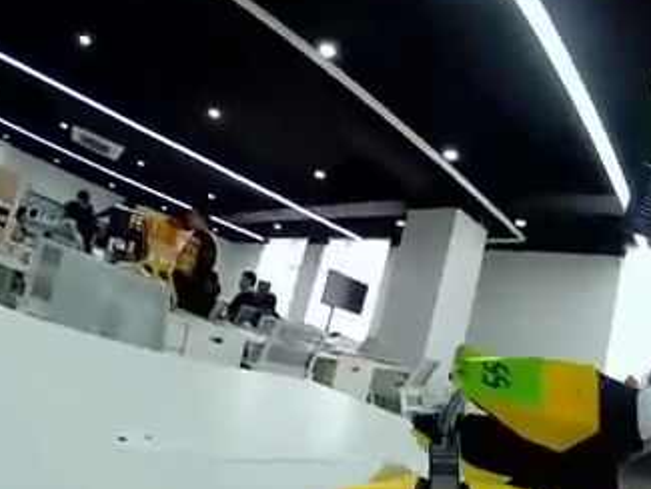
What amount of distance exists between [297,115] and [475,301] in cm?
335.1

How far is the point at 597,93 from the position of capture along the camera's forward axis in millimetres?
2287

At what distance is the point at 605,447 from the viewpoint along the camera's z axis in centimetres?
10.6

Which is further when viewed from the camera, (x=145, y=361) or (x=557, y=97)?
(x=557, y=97)

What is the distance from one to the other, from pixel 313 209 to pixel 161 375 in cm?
530.4

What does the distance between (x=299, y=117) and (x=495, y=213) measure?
236.2cm

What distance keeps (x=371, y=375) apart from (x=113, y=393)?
2.892 metres

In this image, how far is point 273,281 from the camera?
20.065 feet

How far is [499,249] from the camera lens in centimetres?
539.2

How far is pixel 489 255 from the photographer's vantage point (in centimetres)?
547.1

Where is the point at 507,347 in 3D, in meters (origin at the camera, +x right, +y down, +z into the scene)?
(2.231, 1.286, 4.782)

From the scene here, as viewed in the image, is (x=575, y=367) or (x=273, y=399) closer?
(x=575, y=367)

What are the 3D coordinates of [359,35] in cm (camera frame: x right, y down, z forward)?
(17.0, -150.2, 278.2)

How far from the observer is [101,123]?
16.778ft

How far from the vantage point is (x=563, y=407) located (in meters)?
0.113

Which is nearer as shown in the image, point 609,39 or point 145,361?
point 145,361

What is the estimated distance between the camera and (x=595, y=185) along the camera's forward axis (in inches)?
132.88

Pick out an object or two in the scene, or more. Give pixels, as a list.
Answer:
- white table [21, 461]
